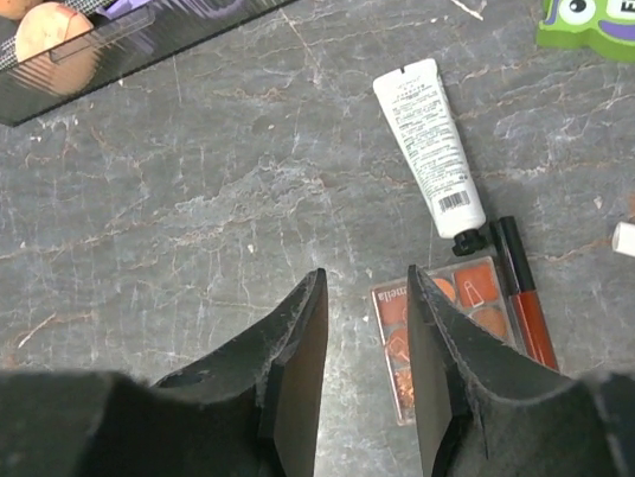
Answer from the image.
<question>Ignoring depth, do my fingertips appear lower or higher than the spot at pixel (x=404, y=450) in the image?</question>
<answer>The fingertips are higher in the image.</answer>
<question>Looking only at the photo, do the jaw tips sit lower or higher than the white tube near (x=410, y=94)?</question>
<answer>The jaw tips are lower in the photo.</answer>
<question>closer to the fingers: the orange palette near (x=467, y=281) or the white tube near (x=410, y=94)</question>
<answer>My pick is the orange palette.</answer>
